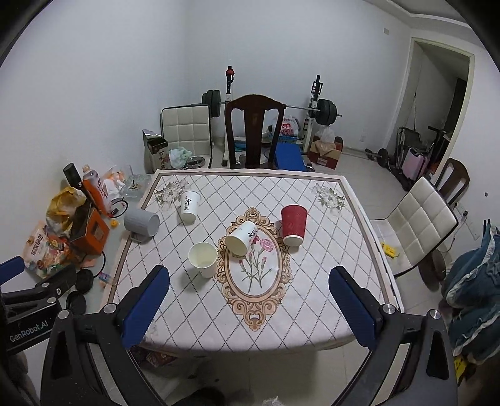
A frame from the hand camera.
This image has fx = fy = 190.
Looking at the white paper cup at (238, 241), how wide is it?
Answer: about 5.7 cm
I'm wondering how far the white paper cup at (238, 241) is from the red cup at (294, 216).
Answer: about 18.4 cm
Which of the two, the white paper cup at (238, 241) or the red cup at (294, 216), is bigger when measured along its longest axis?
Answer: the red cup
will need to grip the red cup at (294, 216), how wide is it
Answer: about 7.0 cm
